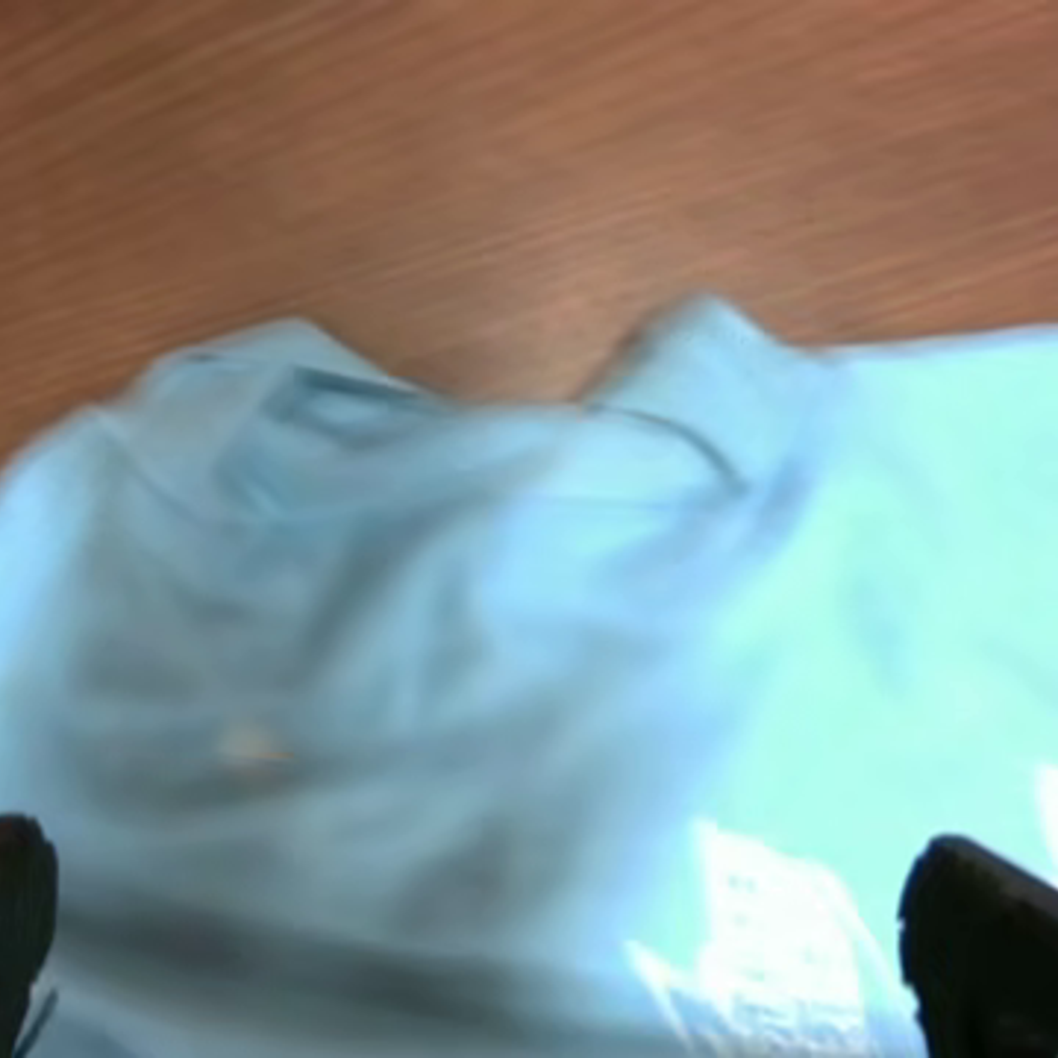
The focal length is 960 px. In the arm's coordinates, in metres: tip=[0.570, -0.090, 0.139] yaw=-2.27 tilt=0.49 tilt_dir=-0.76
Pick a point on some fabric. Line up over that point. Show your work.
Fabric: pixel (492, 706)
Spot straight below the gripper: (462, 688)
Error right in the picture ≈ 0.007 m
Error up in the picture ≈ -0.004 m
Picture right, in the arm's axes = (cos(yaw), sin(yaw)) = (cos(-2.27), sin(-2.27)) = (-0.644, -0.765)
Picture up, in the arm's axes = (-sin(yaw), cos(yaw)) = (0.765, -0.644)
Move = error right * picture right + error up * picture up = 0.007 * (-0.644, -0.765) + (-0.004) * (0.765, -0.644) = (-0.008, -0.003) m
Target = tip + move = (0.570, -0.090) + (-0.008, -0.003) = (0.562, -0.093) m
Distance to move = sqrt((-0.008)^2 + (-0.003)^2) = 0.009 m
Lined up before moving (within 0.02 m)? 0.009 < 0.02, so yes
